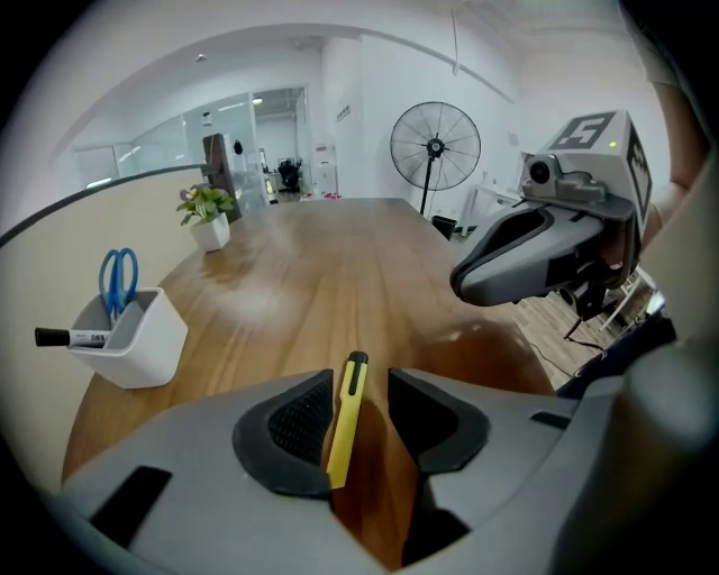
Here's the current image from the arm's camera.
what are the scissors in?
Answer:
the scissors are in a white holder on the table.
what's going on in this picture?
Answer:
a gripper is reaching toward a yellow cutter on a wooden table in an office-like room, with a second gripper off to the right.
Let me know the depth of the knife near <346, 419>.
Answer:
9.6 centimeters from the camera.
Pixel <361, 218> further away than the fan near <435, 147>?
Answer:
No
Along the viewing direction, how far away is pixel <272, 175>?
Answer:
Pixel <272, 175> sits about 408.1 centimeters away.
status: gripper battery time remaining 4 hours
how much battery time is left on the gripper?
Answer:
4 hours
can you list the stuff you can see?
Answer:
yellow cutter, scissors, marker, white holder, potted plant, fan, table, two grippers
